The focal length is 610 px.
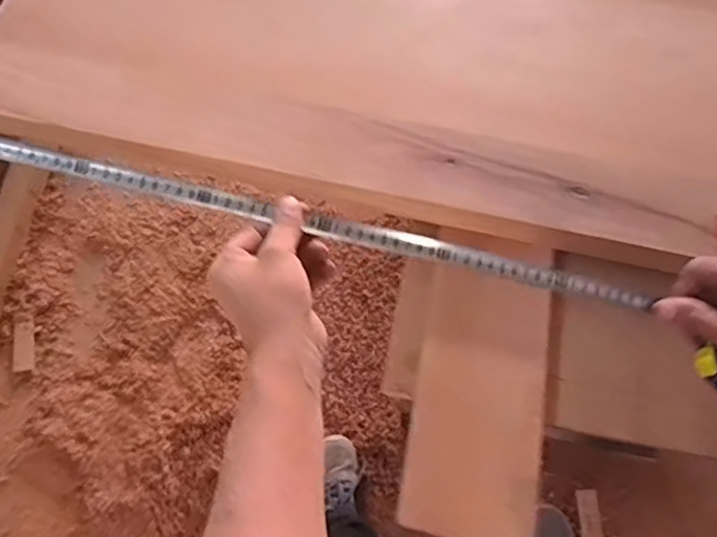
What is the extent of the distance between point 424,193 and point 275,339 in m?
0.323

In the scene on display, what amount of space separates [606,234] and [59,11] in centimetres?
73.4

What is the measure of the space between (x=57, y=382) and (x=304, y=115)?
1110 millimetres

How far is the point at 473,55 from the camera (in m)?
0.728

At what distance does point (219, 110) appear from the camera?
0.737 metres

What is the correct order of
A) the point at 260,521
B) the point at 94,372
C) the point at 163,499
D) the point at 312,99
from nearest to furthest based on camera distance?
1. the point at 260,521
2. the point at 312,99
3. the point at 163,499
4. the point at 94,372

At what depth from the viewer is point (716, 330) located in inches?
18.28

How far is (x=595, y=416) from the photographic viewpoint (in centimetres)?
69.3

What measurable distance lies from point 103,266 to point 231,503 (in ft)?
4.413

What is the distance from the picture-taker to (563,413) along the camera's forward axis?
697mm

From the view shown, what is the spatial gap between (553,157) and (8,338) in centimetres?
139.4

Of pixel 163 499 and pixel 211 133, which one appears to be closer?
pixel 211 133

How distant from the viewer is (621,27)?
2.431ft

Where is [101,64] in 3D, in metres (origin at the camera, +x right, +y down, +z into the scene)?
(-0.321, -0.254, 0.759)

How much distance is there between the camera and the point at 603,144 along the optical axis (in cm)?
68.7

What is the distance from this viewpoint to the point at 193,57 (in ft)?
2.486

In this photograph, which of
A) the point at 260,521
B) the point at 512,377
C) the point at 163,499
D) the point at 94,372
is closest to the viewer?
the point at 260,521

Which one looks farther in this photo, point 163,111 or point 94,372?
point 94,372

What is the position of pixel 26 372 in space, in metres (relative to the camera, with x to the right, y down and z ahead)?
(-0.797, 0.249, 1.499)

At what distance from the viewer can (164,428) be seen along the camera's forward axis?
1.440m

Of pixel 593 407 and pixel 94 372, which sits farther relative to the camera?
pixel 94 372

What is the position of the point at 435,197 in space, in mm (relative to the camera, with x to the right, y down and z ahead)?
(86, -79, 678)

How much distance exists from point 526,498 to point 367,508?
2.508 ft
